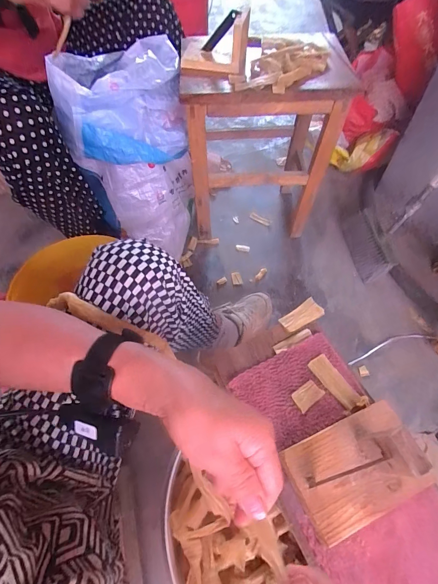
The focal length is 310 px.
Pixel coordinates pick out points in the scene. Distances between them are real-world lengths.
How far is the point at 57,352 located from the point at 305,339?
302mm

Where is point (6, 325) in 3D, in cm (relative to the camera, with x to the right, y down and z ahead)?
(-18.5, 2.9, 27.2)

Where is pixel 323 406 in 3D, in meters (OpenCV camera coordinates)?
(0.128, 0.141, 0.382)

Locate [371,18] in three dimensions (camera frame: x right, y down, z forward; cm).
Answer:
(62.6, -112.4, 127.9)

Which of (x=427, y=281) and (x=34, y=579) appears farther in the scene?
(x=427, y=281)

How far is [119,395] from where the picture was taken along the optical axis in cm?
25.9

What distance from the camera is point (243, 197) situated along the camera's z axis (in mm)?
1143

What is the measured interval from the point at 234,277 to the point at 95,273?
571mm

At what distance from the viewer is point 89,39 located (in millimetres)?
751

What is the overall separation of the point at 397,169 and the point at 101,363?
1.06 metres

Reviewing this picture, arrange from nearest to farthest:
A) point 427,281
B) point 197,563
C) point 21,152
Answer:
1. point 197,563
2. point 21,152
3. point 427,281

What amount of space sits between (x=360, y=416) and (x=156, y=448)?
1.448 ft

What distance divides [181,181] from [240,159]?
483 millimetres

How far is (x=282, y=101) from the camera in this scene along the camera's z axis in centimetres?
58.5

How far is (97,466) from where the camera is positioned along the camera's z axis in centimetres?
38.4

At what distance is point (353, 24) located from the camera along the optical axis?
4.230ft

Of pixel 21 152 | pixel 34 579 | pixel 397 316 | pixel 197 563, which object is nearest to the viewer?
pixel 34 579

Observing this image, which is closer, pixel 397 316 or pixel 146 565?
pixel 146 565

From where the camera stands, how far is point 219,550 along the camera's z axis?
0.35 metres

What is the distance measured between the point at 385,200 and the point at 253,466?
1055 mm

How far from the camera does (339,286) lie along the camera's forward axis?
2.746ft

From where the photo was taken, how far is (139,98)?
631mm

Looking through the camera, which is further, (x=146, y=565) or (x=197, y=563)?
(x=146, y=565)
